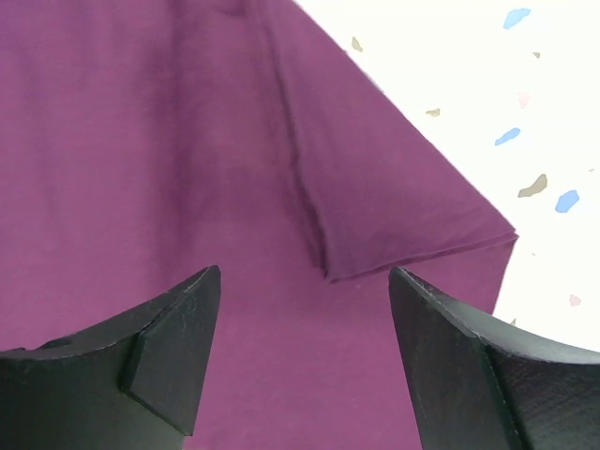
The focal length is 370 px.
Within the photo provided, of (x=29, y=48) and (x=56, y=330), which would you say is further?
(x=56, y=330)

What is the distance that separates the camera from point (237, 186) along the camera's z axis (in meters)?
0.20

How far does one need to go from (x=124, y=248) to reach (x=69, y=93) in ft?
0.27

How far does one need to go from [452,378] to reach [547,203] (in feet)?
0.56

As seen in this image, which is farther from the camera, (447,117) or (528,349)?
(447,117)

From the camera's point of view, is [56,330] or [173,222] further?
[56,330]

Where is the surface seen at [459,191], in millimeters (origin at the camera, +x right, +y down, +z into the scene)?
(85, -22, 205)

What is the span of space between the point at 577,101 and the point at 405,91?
0.09m

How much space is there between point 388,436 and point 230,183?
20.4 centimetres

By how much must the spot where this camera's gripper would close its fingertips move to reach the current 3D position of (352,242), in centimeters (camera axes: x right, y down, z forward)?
(2.7, -1.1, 6.4)

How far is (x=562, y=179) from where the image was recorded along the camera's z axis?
0.674ft

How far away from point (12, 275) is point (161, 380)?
0.610 ft

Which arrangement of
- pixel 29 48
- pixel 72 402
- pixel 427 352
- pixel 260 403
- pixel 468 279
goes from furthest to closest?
pixel 260 403 > pixel 468 279 > pixel 29 48 > pixel 427 352 > pixel 72 402

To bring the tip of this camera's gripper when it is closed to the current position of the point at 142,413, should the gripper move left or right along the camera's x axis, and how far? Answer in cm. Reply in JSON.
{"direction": "left", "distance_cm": 3.4}

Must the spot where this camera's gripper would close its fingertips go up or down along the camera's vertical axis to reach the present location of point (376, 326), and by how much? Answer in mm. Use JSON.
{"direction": "down", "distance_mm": 42}

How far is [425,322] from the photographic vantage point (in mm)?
102

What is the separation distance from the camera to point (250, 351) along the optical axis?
234mm

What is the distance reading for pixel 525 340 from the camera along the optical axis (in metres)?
0.07

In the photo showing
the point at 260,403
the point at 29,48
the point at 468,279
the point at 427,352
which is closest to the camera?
the point at 427,352

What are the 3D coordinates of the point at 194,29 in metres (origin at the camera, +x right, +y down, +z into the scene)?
(-0.055, -0.098, 0.178)

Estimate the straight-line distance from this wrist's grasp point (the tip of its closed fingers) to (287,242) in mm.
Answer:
65

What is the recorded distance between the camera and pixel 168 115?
0.19 metres

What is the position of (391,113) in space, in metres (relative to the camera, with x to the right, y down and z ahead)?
(0.044, -0.061, 0.193)

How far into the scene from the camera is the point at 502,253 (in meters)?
0.22

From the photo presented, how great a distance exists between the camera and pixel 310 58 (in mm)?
185

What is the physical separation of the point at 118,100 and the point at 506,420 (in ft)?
0.66

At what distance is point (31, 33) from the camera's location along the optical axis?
17.7cm
